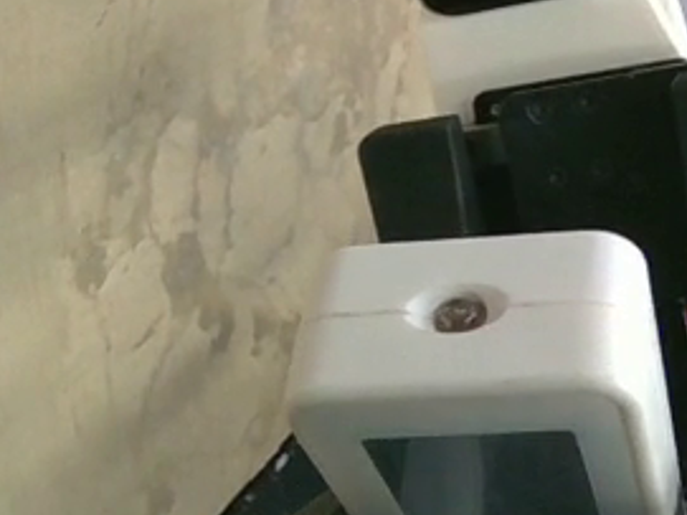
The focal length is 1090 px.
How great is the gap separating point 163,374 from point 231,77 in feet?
0.364

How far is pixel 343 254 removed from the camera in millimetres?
113

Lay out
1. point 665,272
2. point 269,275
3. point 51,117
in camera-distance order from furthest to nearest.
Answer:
point 269,275 → point 51,117 → point 665,272

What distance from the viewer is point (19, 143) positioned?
32.1 cm

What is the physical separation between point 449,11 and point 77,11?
0.138 meters

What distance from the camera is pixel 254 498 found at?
1.364 feet

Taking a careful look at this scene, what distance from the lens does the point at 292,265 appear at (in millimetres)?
448

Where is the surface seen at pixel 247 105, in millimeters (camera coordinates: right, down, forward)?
(-32, -55, 420)

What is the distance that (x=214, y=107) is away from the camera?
15.83 inches

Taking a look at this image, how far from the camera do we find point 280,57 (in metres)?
0.443

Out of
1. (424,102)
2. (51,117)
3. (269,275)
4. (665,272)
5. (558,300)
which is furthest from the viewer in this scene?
(424,102)

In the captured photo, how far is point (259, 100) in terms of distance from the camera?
0.430m

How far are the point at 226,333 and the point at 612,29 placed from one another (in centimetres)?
21.3

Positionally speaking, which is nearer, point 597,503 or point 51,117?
point 597,503

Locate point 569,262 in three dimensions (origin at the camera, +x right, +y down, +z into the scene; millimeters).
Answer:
(22, 0, 104)

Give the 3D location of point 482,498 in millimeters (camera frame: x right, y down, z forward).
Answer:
(14, 25, 111)

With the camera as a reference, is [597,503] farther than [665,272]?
No

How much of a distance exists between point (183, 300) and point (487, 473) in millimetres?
284

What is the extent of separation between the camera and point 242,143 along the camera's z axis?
41.7cm

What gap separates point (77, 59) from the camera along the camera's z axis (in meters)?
0.342

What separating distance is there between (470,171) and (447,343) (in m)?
0.134

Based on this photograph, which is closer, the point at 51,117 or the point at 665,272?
the point at 665,272
